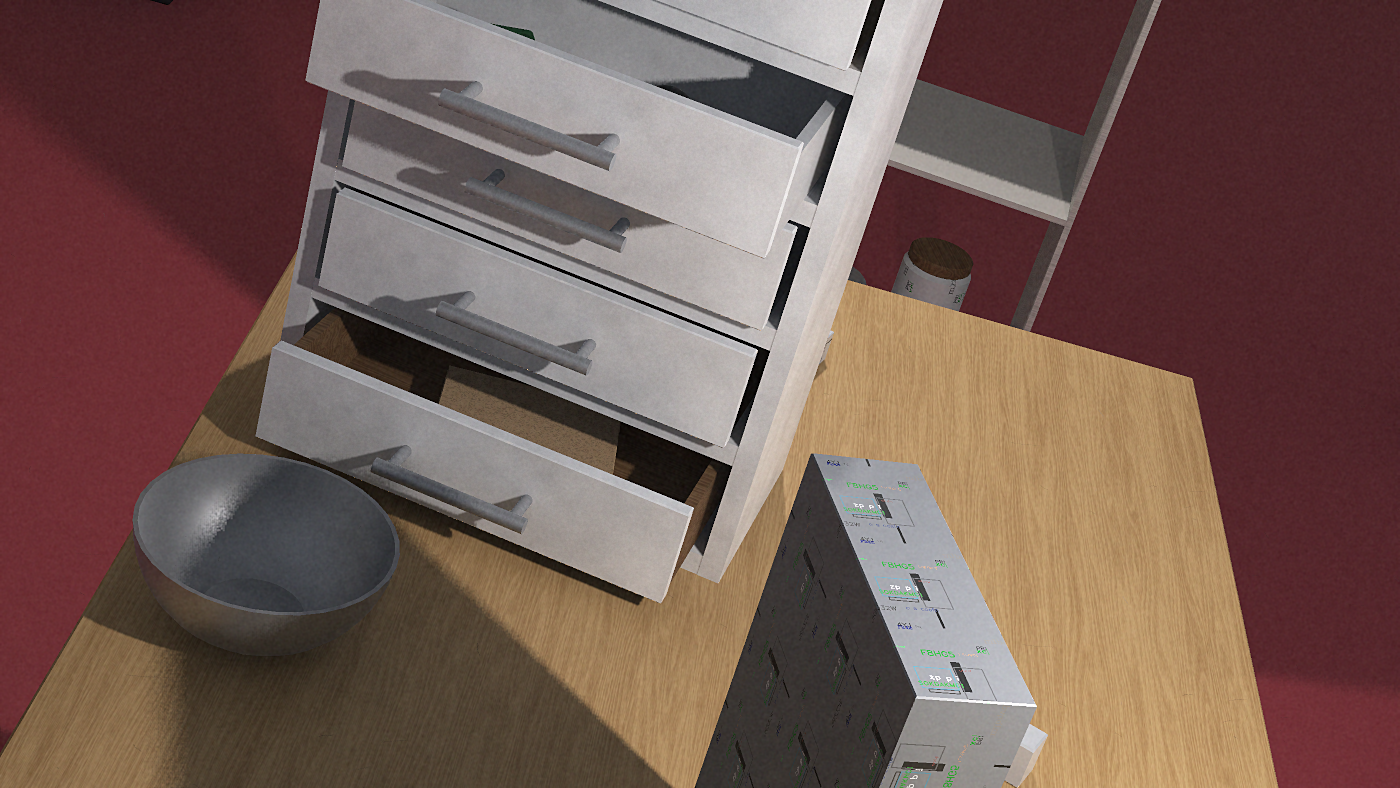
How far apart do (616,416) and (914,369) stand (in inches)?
17.83

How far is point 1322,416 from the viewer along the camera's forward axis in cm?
345.3

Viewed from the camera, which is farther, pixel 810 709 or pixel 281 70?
pixel 281 70

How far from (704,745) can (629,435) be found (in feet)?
1.04

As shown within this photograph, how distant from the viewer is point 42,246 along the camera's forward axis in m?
2.87

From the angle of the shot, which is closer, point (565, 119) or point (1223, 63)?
point (565, 119)

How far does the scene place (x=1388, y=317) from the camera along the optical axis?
12.667 ft

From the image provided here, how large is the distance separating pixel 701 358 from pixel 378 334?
324 millimetres

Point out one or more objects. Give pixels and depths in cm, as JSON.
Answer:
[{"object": "bowl", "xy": [262, 551], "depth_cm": 139.9}]

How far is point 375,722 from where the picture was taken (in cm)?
130.8

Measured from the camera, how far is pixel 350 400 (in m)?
1.46

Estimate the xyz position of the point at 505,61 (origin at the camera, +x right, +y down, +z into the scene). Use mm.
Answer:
(-116, -198, 1284)

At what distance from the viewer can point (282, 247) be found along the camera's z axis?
9.966 ft

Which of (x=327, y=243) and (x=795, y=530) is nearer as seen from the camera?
(x=795, y=530)

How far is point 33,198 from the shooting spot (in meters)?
2.97

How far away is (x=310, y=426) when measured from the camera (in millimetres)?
1478

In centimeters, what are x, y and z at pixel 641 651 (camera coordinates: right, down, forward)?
(-3.9, 17.1, 143.6)

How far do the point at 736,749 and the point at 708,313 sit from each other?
1.175 ft
